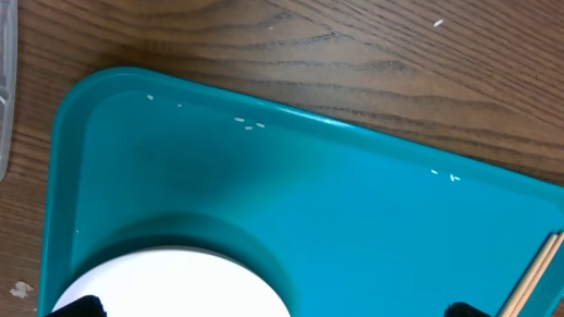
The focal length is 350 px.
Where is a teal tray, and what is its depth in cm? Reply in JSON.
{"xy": [387, 229], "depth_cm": 27.6}
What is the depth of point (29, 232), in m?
0.250
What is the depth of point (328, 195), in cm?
26.1
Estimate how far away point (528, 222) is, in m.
0.288
